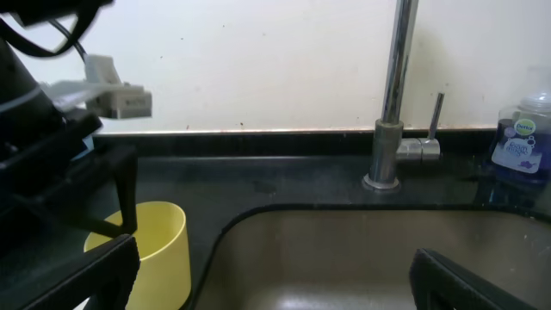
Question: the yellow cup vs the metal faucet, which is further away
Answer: the metal faucet

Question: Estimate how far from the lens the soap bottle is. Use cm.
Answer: roughly 42.6 cm

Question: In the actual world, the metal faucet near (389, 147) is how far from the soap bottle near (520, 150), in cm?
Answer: roughly 21.5 cm

